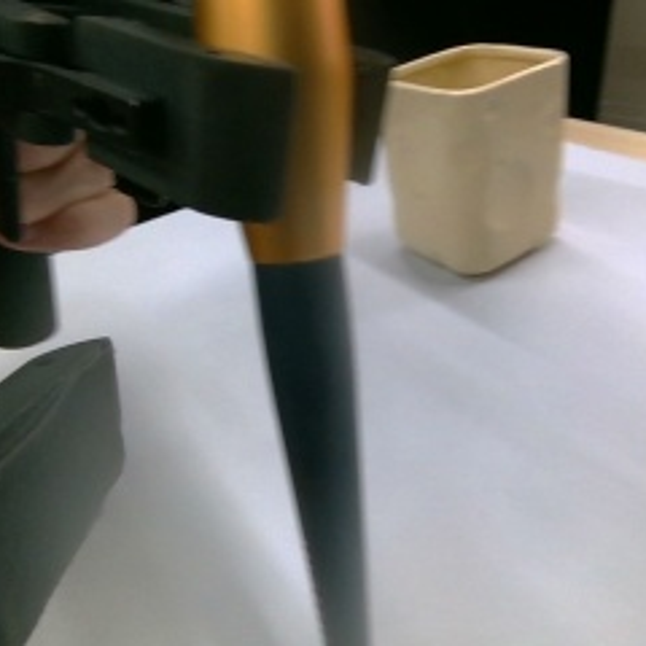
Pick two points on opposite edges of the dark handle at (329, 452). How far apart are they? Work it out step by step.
Physical size ≈ 1.1 cm
Edge pixels: (287, 457), (357, 450)
Size in pixels = √((357 - 287)² + (457 - 450)²) = 70 px
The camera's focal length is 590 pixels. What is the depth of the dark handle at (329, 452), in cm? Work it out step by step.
Distance from the camera = focal length · physical size / size in pixels = 590 · 1.1 / 70 = 9.3 cm
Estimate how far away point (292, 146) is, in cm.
7.8
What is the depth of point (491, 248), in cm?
32.8
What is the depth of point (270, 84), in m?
0.071
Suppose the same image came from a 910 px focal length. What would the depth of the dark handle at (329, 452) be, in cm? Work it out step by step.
Distance from the camera = focal length · physical size / size in pixels = 910 · 1.1 / 70 = 14.3 cm
